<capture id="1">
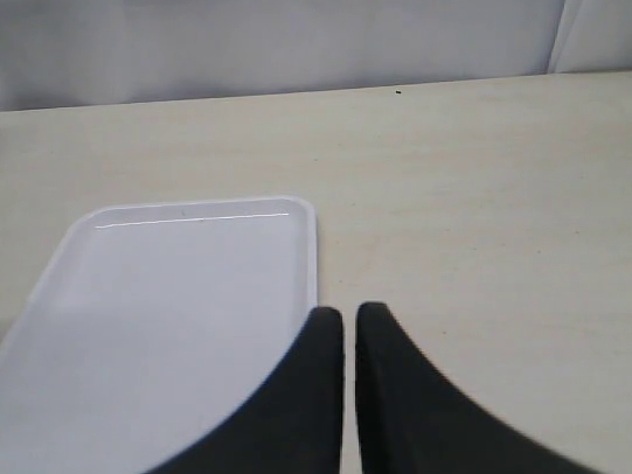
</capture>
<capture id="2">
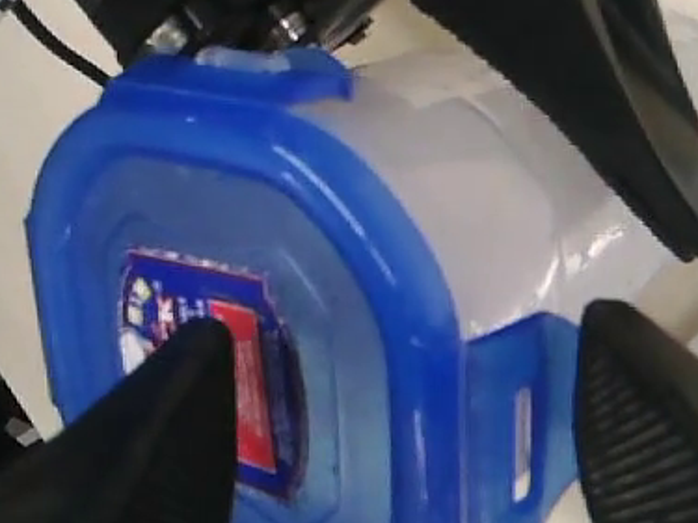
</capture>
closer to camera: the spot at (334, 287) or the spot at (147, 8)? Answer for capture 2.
the spot at (334, 287)

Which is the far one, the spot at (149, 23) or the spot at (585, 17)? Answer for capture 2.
the spot at (149, 23)

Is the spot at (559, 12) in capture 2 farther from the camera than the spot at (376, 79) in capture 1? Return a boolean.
false

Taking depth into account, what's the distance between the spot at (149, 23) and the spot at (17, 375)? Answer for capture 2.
316 mm

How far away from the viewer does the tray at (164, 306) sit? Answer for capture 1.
399 mm

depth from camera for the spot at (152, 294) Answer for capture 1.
409 mm

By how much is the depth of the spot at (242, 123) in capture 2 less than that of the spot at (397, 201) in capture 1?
362 mm

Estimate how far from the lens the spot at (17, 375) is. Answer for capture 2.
439 mm

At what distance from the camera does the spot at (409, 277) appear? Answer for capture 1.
404 mm

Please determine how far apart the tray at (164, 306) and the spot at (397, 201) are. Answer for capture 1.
207 mm

